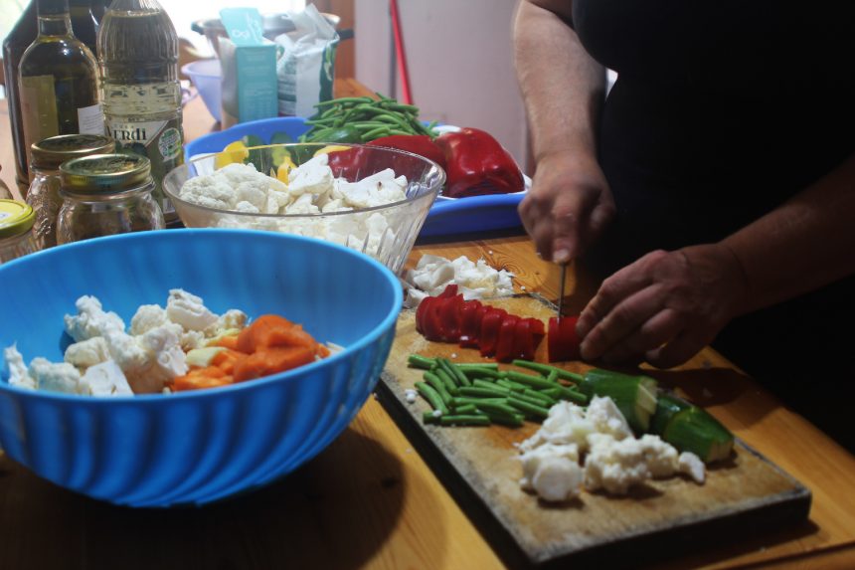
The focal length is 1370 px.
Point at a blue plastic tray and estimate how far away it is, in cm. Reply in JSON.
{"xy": [440, 209], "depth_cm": 140.1}
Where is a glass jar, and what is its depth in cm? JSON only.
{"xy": [51, 177], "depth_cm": 116.4}
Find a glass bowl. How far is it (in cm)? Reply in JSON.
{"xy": [336, 225], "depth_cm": 116.4}
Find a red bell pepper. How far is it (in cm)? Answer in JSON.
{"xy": [380, 161], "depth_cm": 134.6}
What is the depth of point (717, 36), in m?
1.18
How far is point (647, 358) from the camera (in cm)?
111.4
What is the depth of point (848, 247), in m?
1.09
